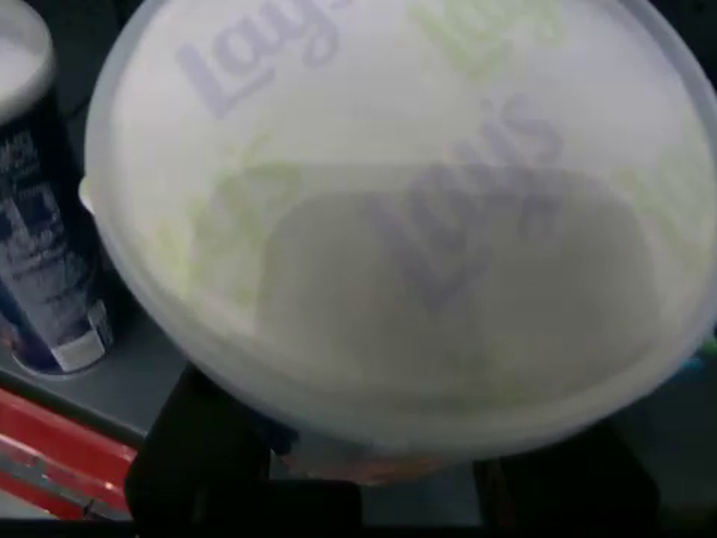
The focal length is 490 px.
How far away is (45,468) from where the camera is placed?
295 mm

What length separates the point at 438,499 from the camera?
0.311 metres

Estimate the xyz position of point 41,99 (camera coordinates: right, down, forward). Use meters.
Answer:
(-0.101, -0.054, 0.146)

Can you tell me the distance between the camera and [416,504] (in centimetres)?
30.7

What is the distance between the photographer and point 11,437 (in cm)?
28.9

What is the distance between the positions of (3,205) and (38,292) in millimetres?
59

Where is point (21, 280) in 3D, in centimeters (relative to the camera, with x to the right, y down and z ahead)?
(-14.4, 0.5, 19.5)

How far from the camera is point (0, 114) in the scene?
13.5 centimetres

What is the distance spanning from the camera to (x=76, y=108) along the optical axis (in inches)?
16.00

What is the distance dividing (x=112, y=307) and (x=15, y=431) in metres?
0.103

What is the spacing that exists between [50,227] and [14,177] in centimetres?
3.6

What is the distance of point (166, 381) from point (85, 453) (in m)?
0.063

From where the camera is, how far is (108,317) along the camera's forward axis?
0.917 feet

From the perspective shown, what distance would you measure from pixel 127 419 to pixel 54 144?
184 millimetres

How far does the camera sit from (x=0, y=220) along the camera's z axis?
16.6 cm

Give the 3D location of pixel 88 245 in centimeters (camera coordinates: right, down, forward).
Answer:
(-12.7, -1.1, 21.8)

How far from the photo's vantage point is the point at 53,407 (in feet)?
0.936
